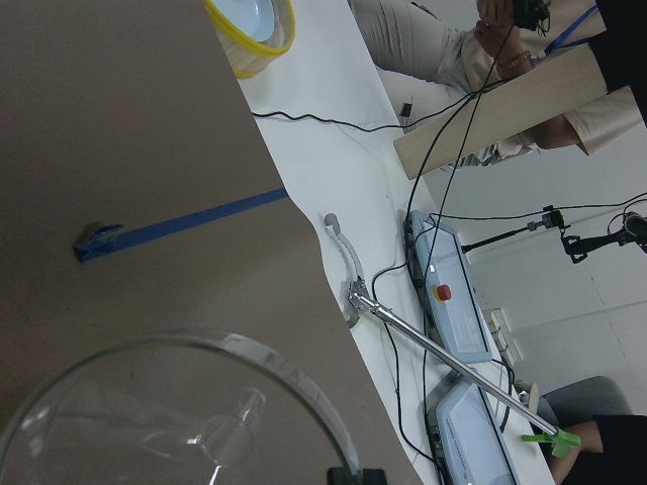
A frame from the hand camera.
How far from the spot at [171, 326] is the spot at [227, 298]?
(A) 10.6 cm
(B) 2.9 cm
(C) 1.5 cm
(D) 5.5 cm
-> D
Depth estimate for the spot at [567, 141], please.
(A) 128.0 cm
(B) 272.2 cm
-> A
Estimate the distance between the camera and the spot at [346, 121].
(A) 13.7 cm
(B) 86.7 cm
(C) 25.4 cm
(D) 46.9 cm
-> B
Give the depth of the spot at [18, 195] relative to the camera.
(A) 25.4 cm
(B) 13.1 cm
(C) 6.8 cm
-> A
Checking: how far is the spot at [400, 313] from the spot at [567, 141]?
(A) 47.0 cm
(B) 146.7 cm
(C) 83.1 cm
(D) 26.6 cm
-> C
Please report the distance between the lens and the spot at [400, 313].
(A) 78.4 cm
(B) 41.1 cm
(C) 285.9 cm
(D) 149.7 cm
-> A
The spot at [171, 326] is how far from the camera?
(A) 6.5 cm
(B) 18.1 cm
(C) 10.8 cm
(D) 30.3 cm
-> D
Tell me how far into the scene the spot at [57, 176] sits, measured from the camera.
(A) 27.5 cm
(B) 58.4 cm
-> A
